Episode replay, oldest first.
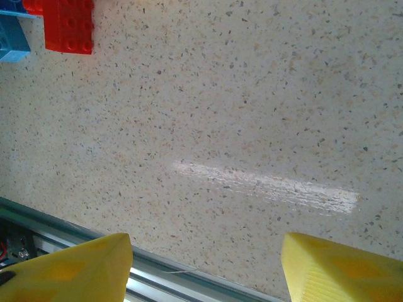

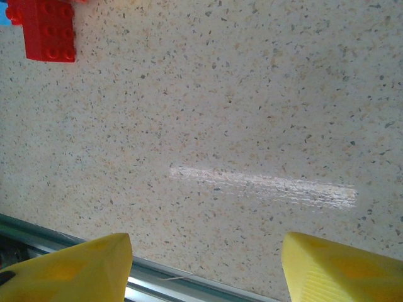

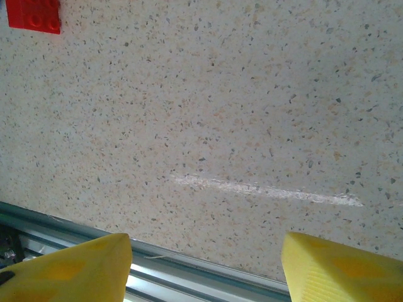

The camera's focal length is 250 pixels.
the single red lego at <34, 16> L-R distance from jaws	139 millimetres to the left
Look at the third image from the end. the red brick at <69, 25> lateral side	Left
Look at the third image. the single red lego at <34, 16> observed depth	199 millimetres
